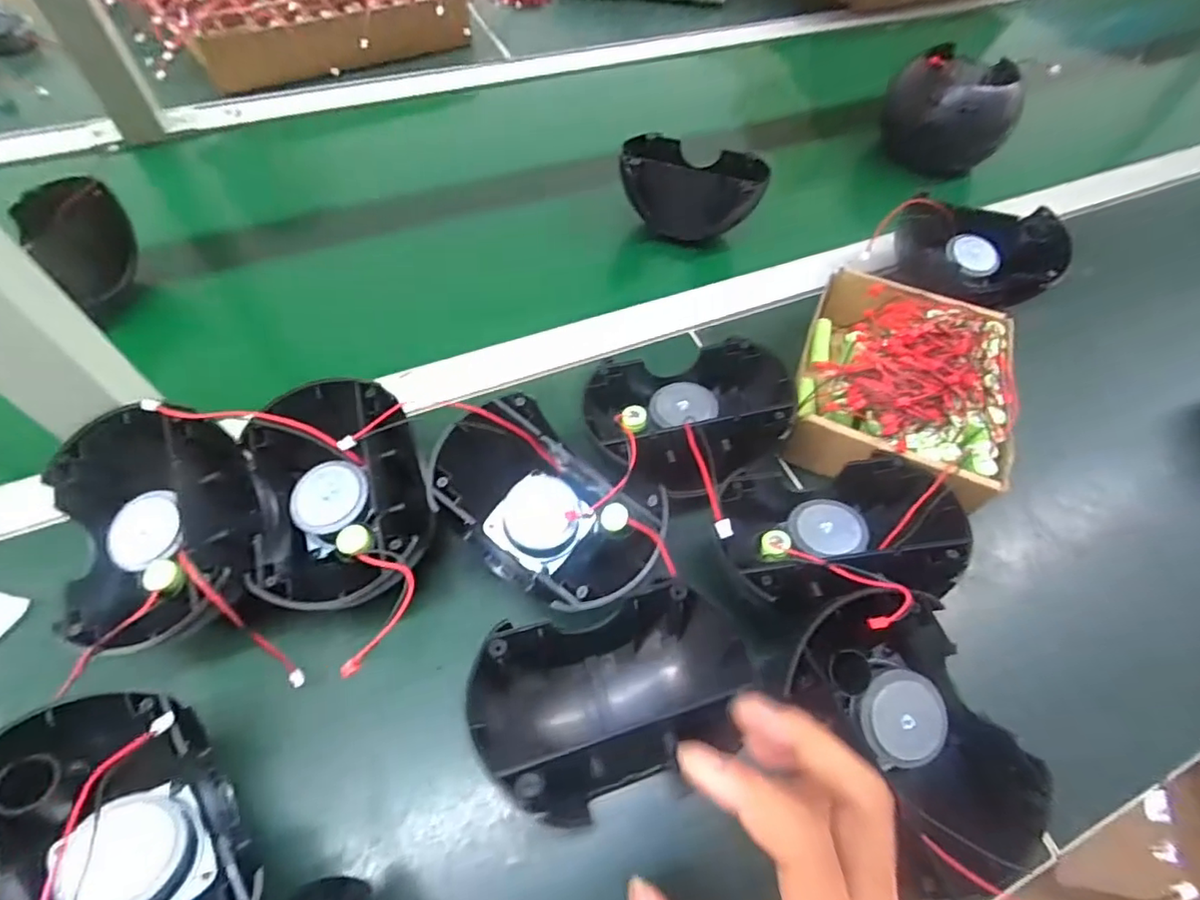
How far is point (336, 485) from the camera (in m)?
0.31
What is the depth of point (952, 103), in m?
0.60
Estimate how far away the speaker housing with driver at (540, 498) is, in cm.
33.9
